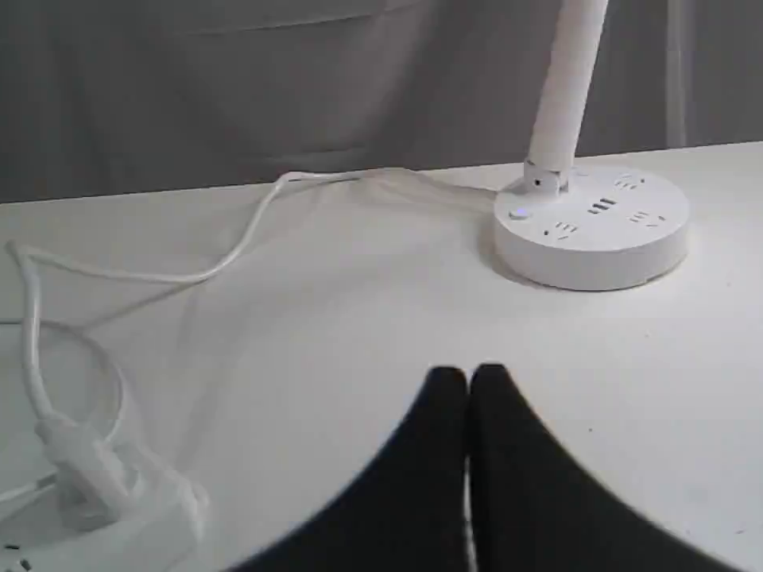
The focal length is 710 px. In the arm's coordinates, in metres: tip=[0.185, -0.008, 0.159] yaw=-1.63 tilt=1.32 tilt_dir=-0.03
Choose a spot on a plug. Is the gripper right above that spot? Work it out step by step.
Plug: at (86, 477)
Spot straight below the gripper: below the picture
Offset right in the picture ≈ -0.173 m
Offset up in the picture ≈ 0.117 m
Picture right, in the arm's axes = (cos(yaw), sin(yaw)) = (cos(-1.63), sin(-1.63)) = (-0.059, -0.998)
Picture up, in the arm's axes = (-sin(yaw), cos(yaw)) = (0.998, -0.059)
Move = offset right × picture right + offset up × picture up = -0.173 × (-0.059, -0.998) + 0.117 × (0.998, -0.059) = (0.127, 0.166) m
Target = tip + move = (0.185, -0.008) + (0.127, 0.166) = (0.312, 0.158) m
Length of the move = √(0.127² + 0.166²) = 0.209 m
Lined up (within 0.02 m)? 0.209 ≥ 0.02, so no
